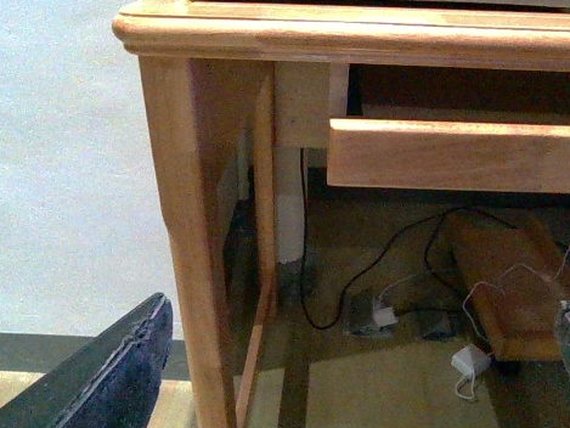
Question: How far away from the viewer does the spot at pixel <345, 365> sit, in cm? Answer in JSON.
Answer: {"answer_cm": 96.3}

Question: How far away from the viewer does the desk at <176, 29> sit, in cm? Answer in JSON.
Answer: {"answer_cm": 30.6}

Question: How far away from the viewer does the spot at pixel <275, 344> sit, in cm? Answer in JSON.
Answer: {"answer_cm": 100.7}

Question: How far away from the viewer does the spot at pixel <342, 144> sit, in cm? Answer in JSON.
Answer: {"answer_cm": 31.3}

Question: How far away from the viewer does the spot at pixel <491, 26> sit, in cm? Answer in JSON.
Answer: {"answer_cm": 29.6}

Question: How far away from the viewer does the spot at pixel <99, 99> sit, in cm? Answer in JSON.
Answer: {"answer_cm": 65.4}

